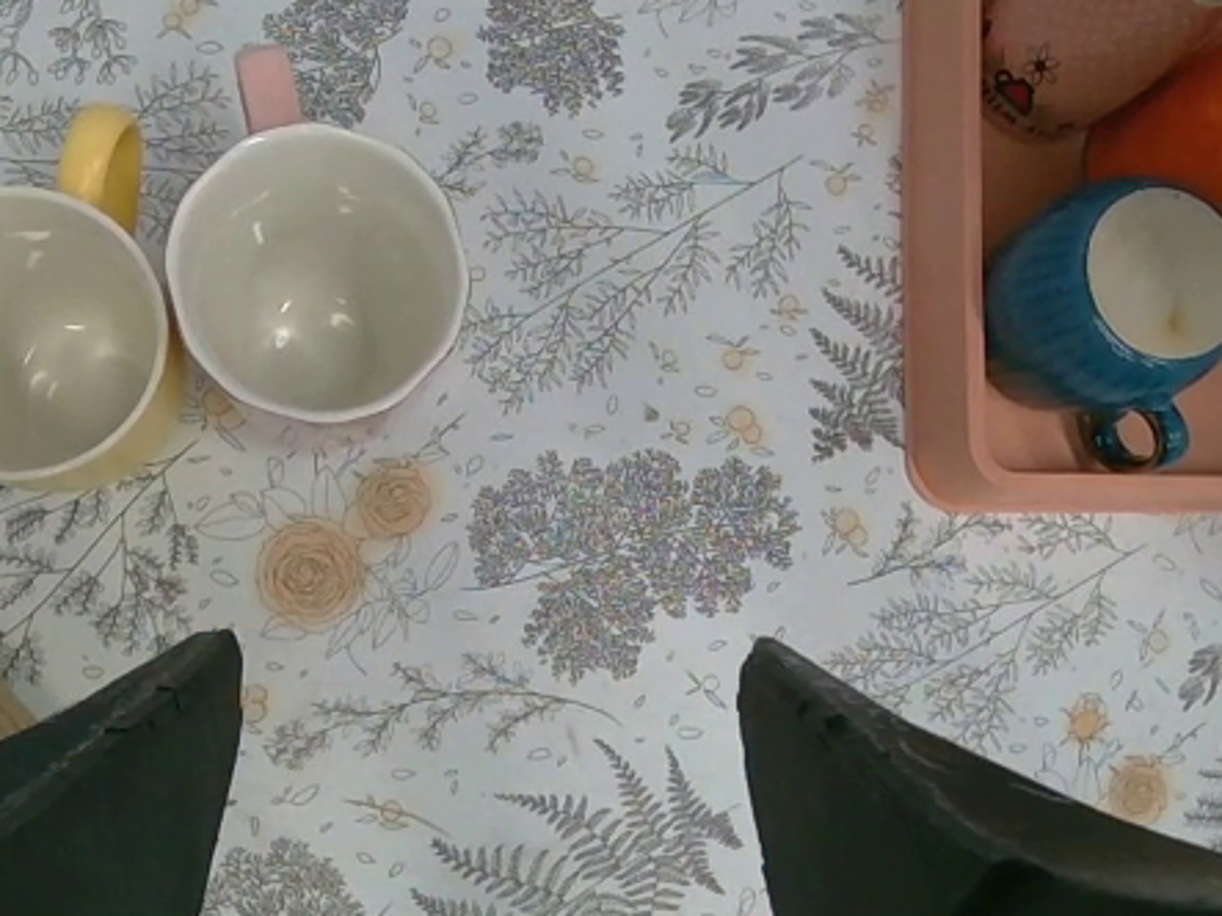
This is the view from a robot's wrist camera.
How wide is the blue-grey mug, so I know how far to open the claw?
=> The physical width of the blue-grey mug comes out to 0.083 metres.
